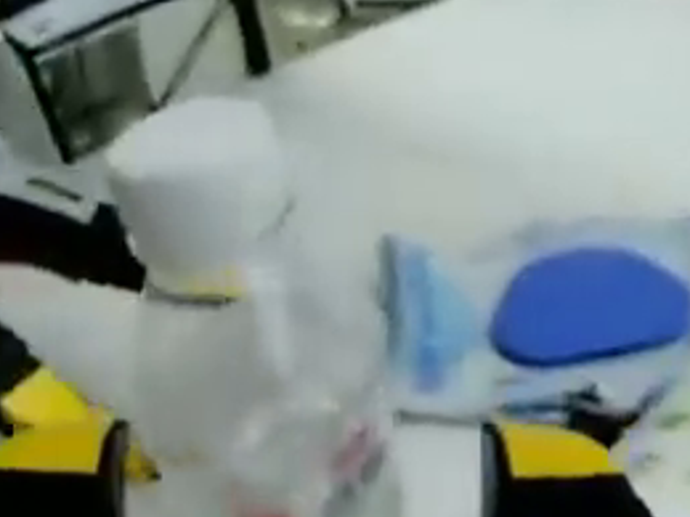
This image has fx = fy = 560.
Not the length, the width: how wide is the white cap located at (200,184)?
0.029 m wide.
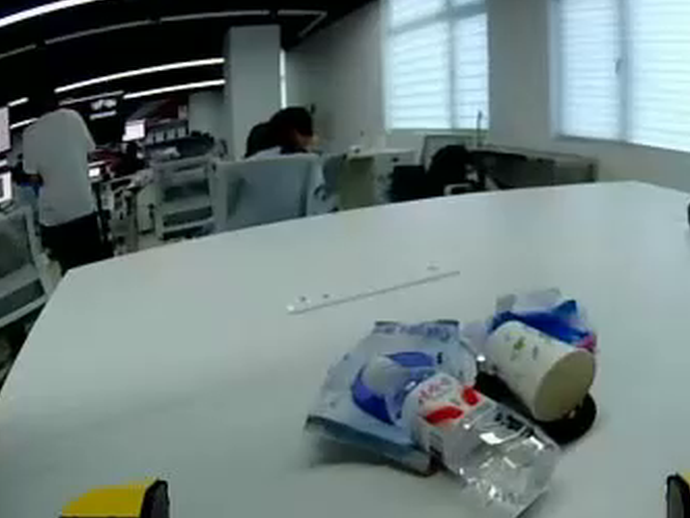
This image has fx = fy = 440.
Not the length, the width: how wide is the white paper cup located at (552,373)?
0.057 m wide.
